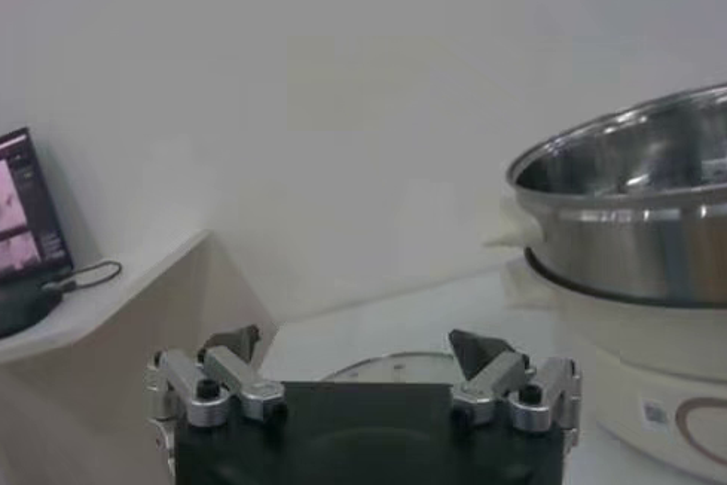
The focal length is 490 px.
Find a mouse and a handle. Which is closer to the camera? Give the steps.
Mouse: at (23, 310), depth ≈ 58.0 cm
Handle: at (518, 232), depth ≈ 37.5 cm
Depths: 37.5 < 58.0
Closer to the camera: handle
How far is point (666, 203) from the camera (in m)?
0.273
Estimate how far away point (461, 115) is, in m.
0.715
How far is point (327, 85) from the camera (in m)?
0.738
